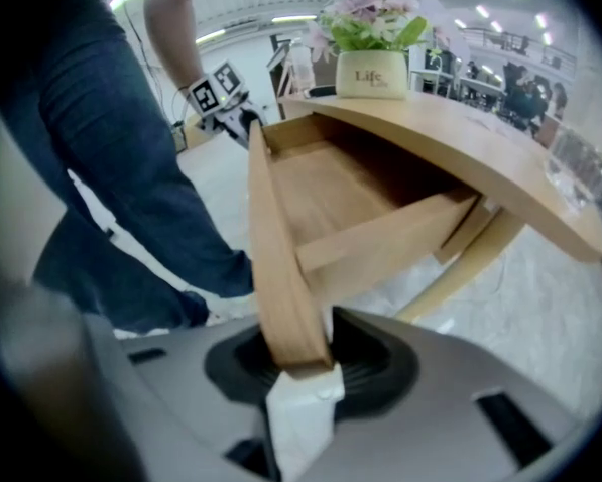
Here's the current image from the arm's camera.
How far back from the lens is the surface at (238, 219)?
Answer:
Approx. 81.1 cm.
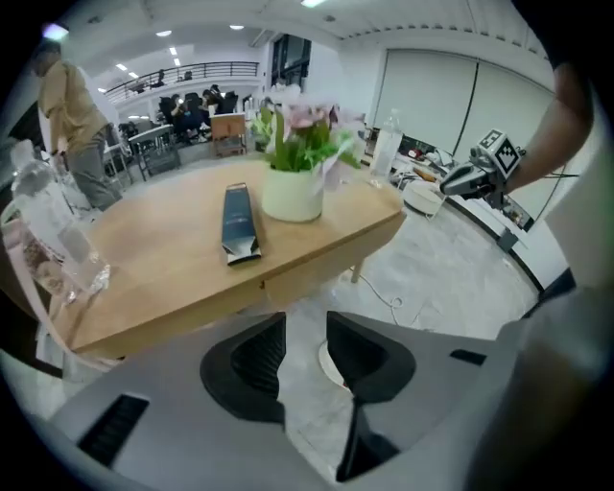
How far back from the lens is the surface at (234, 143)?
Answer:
Approx. 229.4 cm.
